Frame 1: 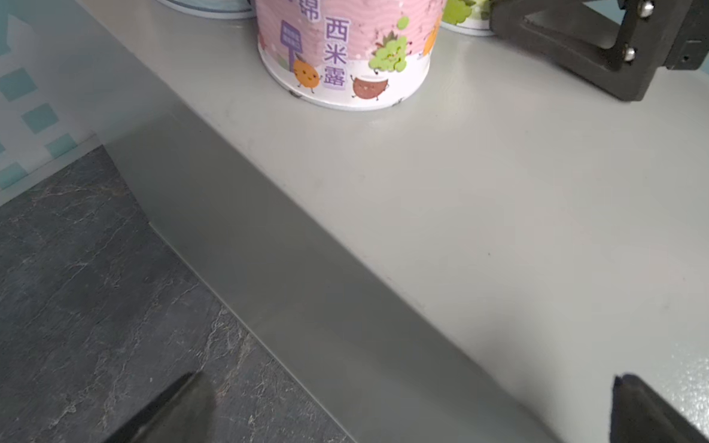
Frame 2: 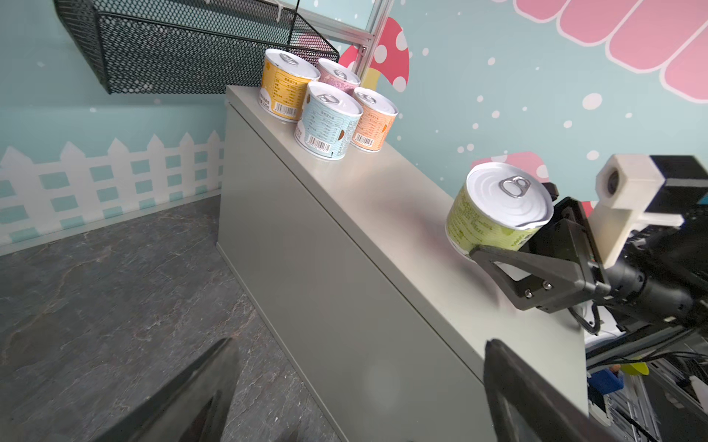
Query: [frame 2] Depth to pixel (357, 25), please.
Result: approximately 723 mm
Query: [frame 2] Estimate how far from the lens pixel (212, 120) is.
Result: approximately 582 mm
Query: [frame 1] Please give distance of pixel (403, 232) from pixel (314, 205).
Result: approximately 30 mm
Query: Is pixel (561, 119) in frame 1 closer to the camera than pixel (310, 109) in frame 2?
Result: yep
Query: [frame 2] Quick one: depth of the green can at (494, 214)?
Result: approximately 210 mm
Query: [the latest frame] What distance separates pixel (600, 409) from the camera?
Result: approximately 674 mm
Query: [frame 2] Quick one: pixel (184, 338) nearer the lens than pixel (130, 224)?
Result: yep
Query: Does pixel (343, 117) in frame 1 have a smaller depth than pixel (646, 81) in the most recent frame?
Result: yep
